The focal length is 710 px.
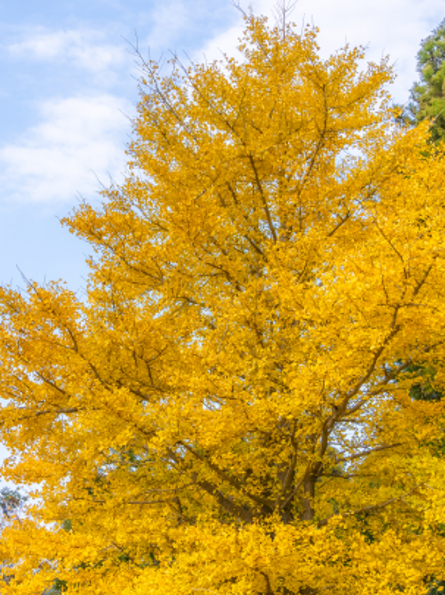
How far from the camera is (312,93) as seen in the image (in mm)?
9353

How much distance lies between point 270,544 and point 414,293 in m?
2.79

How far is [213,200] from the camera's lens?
29.6 ft

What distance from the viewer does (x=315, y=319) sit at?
7167 mm

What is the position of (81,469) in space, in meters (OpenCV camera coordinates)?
(-1.67, 2.03, 8.28)

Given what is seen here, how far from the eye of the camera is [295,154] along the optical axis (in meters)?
9.40

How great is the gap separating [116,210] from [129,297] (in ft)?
3.97

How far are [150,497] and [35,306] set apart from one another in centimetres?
313

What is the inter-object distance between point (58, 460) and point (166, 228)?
10.4ft

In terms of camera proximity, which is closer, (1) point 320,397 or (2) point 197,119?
(1) point 320,397

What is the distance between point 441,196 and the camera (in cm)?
817

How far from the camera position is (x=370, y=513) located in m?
9.65

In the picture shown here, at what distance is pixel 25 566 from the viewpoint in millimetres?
7727

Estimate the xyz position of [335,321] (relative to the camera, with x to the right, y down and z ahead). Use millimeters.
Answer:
(1068, 227, 6803)

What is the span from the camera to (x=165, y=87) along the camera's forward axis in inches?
383

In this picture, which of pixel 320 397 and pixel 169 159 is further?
pixel 169 159

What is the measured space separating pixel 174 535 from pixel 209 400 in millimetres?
1545

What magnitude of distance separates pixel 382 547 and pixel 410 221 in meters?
3.37

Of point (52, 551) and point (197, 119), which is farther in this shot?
point (197, 119)

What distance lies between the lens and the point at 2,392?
25.7 feet

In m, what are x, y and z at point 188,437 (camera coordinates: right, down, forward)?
(-0.35, 1.45, 7.35)
